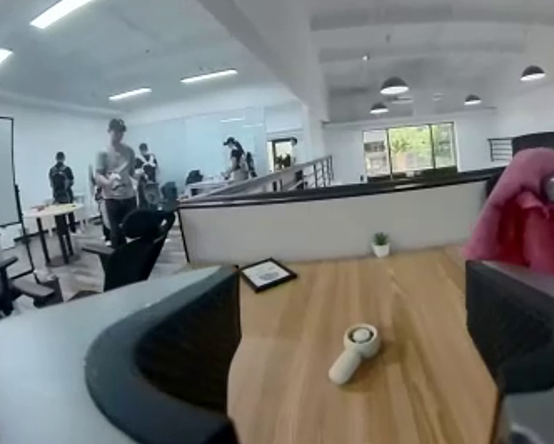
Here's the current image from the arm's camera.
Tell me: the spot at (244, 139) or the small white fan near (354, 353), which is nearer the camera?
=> The small white fan near (354, 353) sits closer.
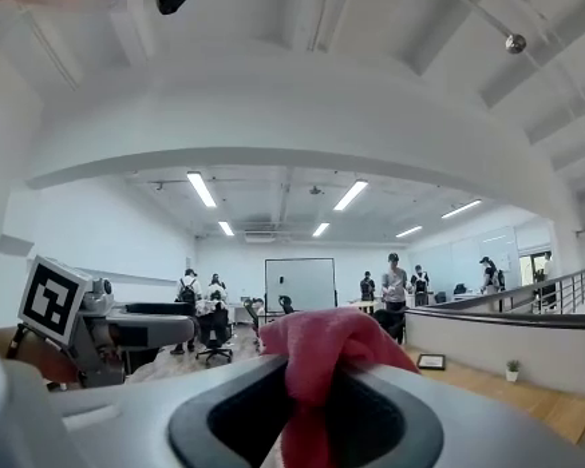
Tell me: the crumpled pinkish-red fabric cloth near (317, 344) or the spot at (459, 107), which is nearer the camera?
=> The crumpled pinkish-red fabric cloth near (317, 344) sits closer.
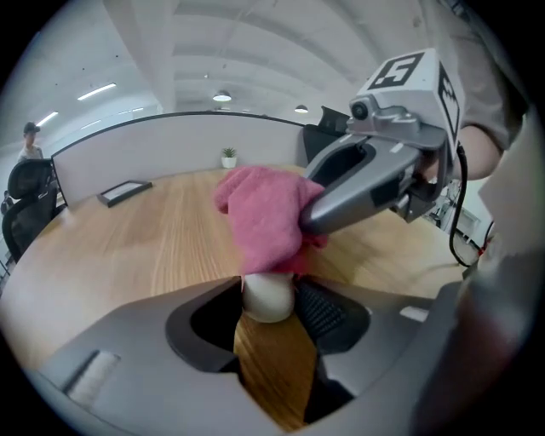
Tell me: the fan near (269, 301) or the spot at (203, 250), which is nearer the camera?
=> The fan near (269, 301) sits closer.
